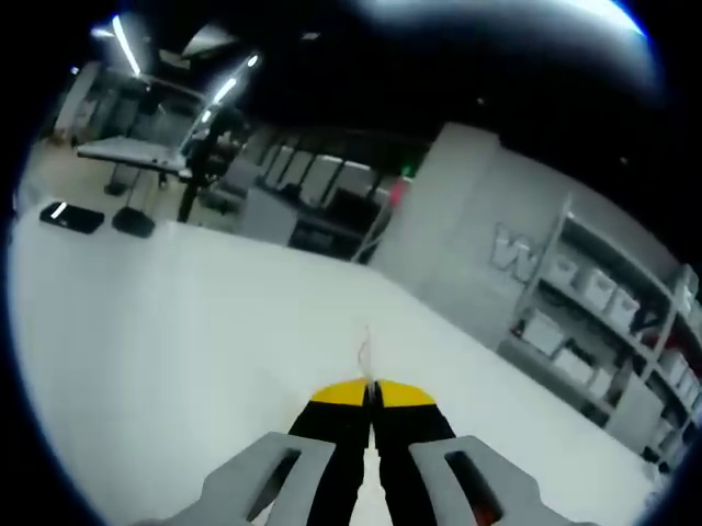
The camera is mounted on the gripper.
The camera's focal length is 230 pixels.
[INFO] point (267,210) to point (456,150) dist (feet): 7.2
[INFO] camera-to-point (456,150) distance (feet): 7.5
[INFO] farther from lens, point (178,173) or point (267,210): point (267,210)
